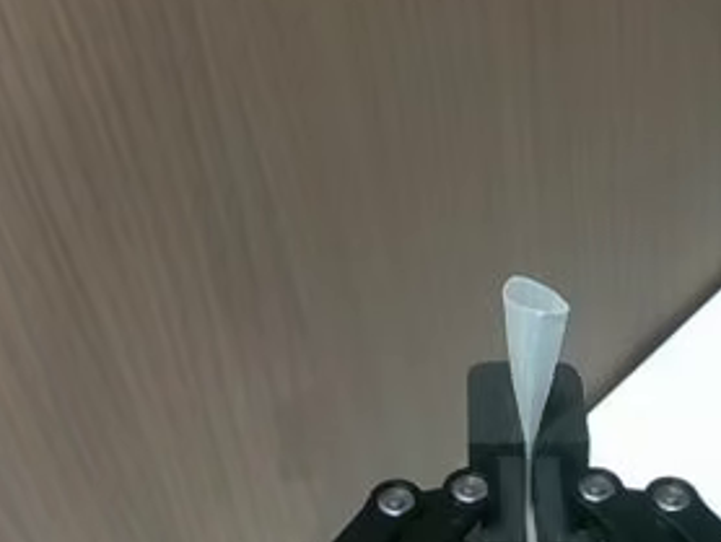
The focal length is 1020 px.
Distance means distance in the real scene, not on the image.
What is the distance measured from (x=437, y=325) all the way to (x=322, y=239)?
8.0 cm

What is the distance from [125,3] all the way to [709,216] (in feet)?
1.21

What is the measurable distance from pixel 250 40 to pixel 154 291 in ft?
0.26

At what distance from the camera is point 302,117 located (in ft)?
1.08

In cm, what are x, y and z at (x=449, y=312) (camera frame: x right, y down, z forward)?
(3.7, 1.6, 41.6)

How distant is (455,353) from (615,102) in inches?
5.23

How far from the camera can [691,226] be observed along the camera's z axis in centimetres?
53.0

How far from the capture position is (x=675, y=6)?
17.67 inches

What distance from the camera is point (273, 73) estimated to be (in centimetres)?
31.5

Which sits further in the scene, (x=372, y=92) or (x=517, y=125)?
(x=517, y=125)

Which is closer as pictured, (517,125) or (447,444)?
(517,125)

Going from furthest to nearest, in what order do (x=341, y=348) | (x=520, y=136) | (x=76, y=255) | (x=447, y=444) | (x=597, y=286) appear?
1. (x=597, y=286)
2. (x=447, y=444)
3. (x=520, y=136)
4. (x=341, y=348)
5. (x=76, y=255)

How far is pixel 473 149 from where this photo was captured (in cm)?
39.0

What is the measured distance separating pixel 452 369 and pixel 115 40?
0.21 metres

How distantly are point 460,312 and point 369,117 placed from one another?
107mm

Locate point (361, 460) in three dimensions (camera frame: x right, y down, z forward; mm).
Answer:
(2, 73, 411)

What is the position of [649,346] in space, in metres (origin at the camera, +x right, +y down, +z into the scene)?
(0.156, 0.041, 0.543)

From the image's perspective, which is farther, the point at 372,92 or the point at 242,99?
the point at 372,92

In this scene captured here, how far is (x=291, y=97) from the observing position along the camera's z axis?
0.32 meters

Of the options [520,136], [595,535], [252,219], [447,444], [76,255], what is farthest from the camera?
[447,444]

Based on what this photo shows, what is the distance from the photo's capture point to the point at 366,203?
0.36 m

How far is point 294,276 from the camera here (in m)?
0.35

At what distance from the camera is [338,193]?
0.35 meters
